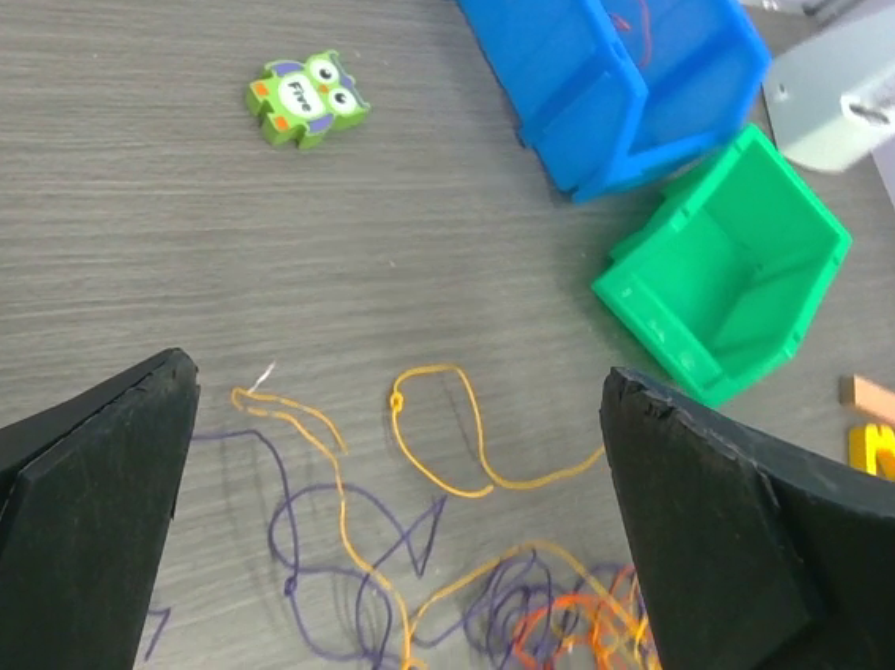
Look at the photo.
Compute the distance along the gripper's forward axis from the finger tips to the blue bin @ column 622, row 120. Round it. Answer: Approx. 28 centimeters
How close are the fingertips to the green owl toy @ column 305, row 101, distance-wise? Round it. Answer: Approx. 32 centimeters
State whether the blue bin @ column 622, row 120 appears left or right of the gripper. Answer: Right
